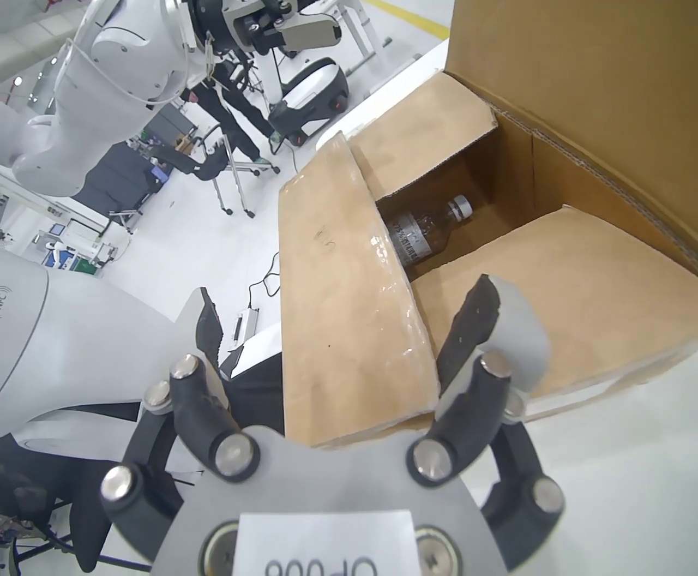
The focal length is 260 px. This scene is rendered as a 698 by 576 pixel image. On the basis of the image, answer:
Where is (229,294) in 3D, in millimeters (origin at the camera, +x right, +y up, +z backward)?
(-769, -97, -1872)

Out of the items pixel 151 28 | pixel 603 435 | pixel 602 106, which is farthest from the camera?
pixel 151 28

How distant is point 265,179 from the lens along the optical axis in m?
2.34

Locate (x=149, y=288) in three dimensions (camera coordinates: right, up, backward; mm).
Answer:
(-1854, -67, -2557)

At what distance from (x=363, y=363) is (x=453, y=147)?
0.585 feet

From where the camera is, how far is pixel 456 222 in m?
0.33

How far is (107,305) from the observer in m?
0.36

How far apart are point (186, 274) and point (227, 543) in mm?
2634

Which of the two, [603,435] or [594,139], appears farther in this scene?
[603,435]

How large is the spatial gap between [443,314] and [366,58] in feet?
9.73

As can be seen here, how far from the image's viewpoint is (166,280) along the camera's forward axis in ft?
8.07

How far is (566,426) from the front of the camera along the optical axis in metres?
0.21

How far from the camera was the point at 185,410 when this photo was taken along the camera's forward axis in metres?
0.07

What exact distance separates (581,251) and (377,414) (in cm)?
14.6

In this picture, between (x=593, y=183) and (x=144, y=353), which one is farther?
(x=144, y=353)

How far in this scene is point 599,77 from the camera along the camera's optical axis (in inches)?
4.79

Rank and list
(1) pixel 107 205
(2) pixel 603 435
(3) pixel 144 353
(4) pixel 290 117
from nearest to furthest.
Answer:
(2) pixel 603 435, (3) pixel 144 353, (4) pixel 290 117, (1) pixel 107 205

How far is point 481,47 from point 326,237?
8.05 inches

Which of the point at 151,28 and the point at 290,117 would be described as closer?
the point at 151,28

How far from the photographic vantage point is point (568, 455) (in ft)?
0.66

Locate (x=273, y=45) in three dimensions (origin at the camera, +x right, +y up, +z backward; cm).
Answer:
(-5.5, 20.6, -21.7)

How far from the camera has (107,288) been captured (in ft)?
1.21

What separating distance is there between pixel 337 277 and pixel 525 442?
0.15 metres
